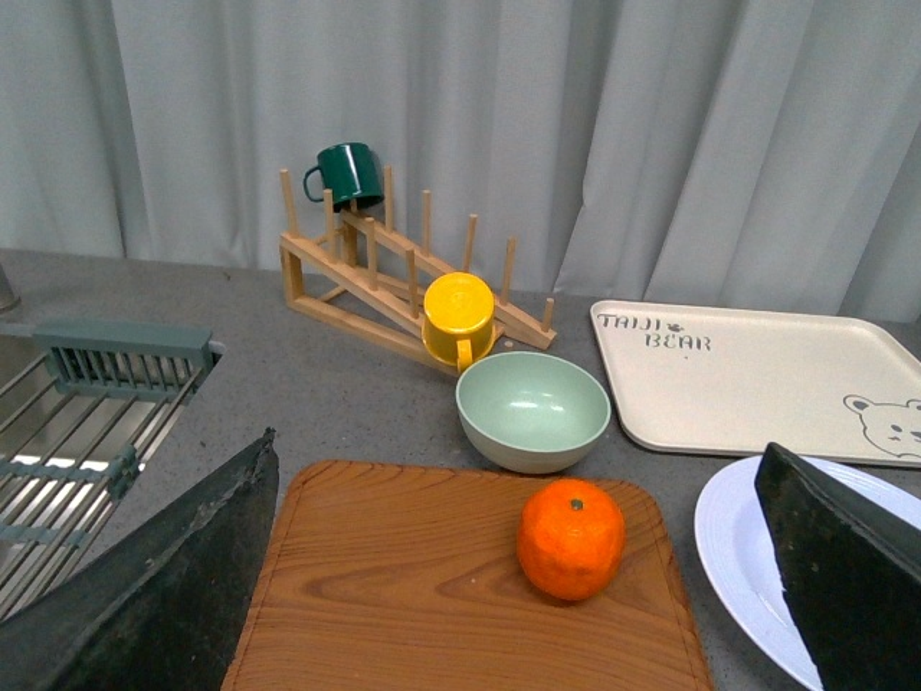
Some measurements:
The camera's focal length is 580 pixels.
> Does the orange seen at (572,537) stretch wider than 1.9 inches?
yes
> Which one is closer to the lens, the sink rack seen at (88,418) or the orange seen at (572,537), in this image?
orange
